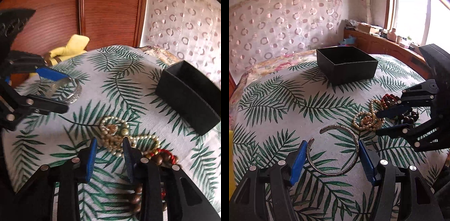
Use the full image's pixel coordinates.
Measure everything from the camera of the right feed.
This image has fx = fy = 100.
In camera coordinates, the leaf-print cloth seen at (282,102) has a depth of 0.201 m.
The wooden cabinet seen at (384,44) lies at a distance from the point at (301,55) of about 1.187 m.
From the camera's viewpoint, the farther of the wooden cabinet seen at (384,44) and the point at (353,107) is the wooden cabinet seen at (384,44).
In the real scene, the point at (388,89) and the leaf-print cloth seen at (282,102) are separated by 0.262 m, point to point.
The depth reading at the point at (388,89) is 0.253 m.
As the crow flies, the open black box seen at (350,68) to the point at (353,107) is 0.089 m.
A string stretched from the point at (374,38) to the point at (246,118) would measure 1.807 m.
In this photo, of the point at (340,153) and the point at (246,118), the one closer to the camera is the point at (340,153).
